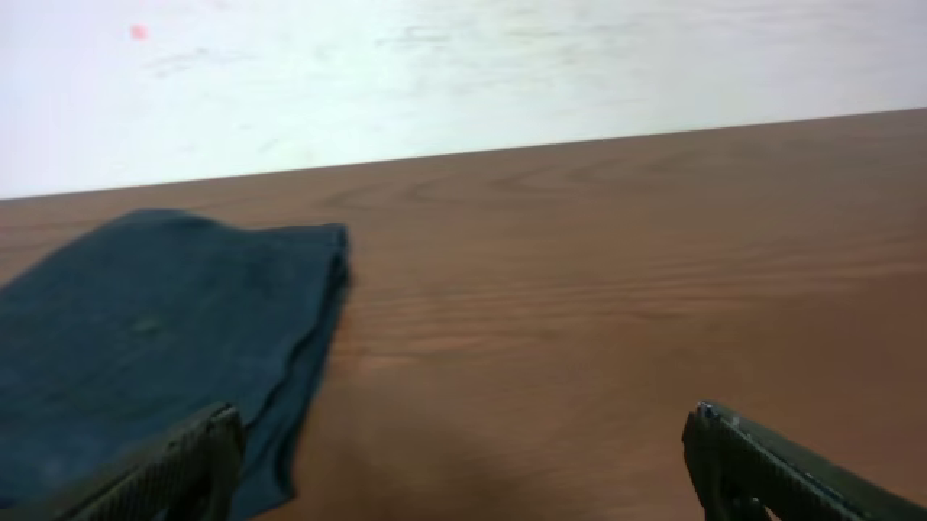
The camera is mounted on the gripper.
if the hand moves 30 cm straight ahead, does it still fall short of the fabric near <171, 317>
no
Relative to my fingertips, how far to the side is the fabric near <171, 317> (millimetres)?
left: 203
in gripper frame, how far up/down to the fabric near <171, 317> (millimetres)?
down: 105
